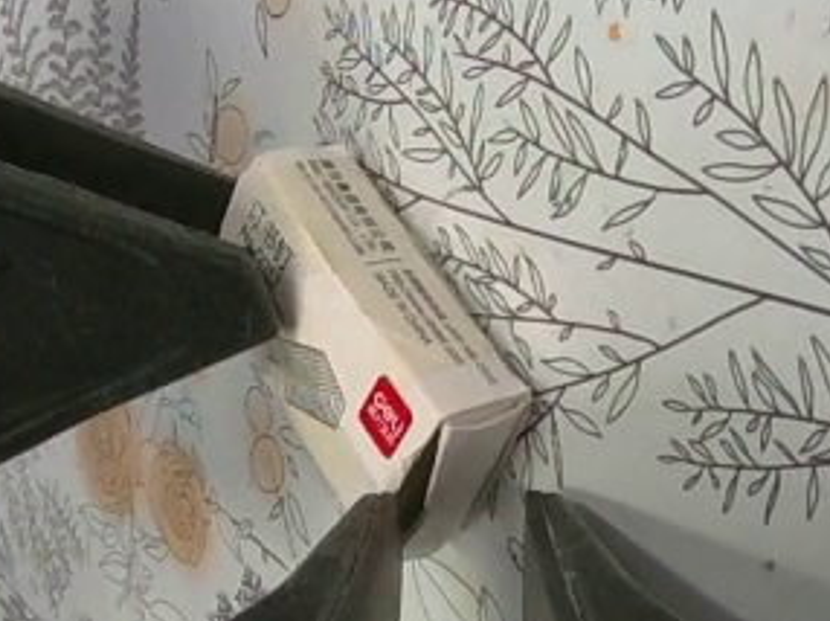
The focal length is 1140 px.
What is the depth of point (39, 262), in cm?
14.5
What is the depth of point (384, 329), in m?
0.15
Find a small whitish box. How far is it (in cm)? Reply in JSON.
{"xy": [407, 407], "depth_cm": 14.5}
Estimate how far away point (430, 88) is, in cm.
16.2
